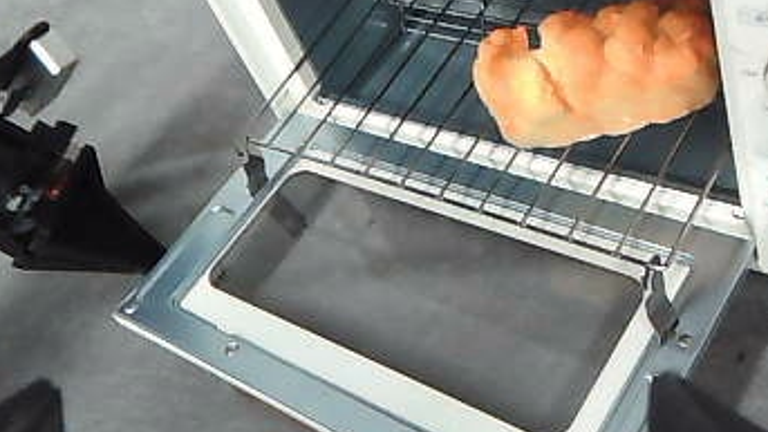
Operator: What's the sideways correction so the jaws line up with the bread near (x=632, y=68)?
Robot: It's 11.8 cm right.
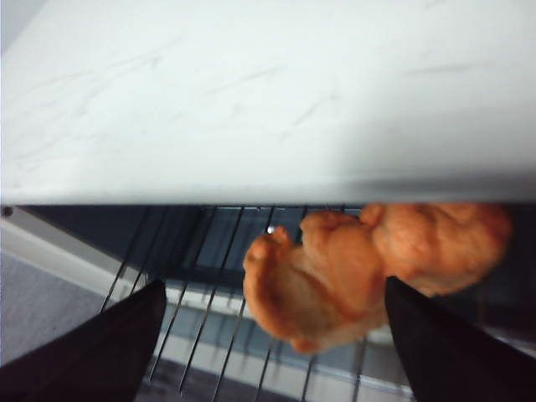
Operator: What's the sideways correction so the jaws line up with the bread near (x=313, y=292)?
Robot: It's 1.4 cm right.
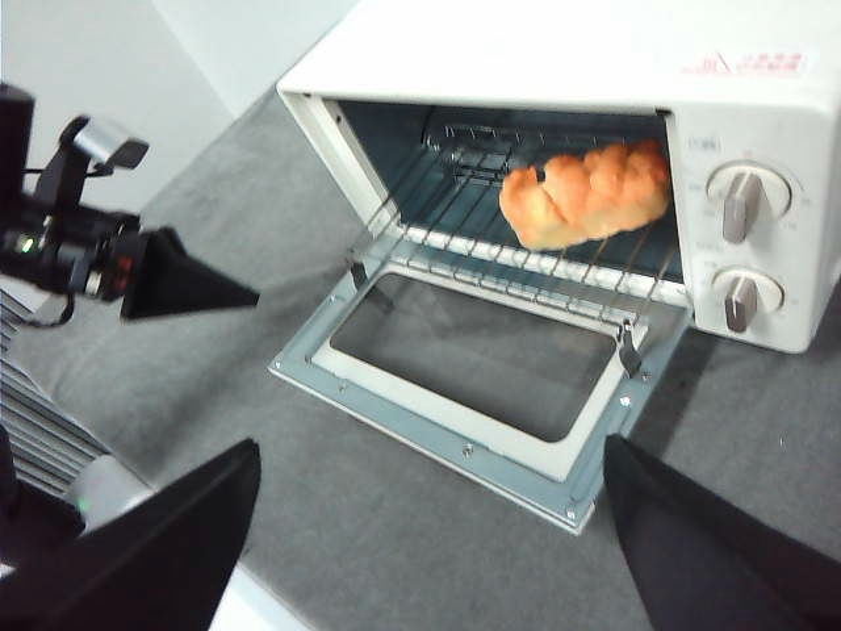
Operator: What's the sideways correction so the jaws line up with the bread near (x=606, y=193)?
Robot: It's 10.7 cm right.
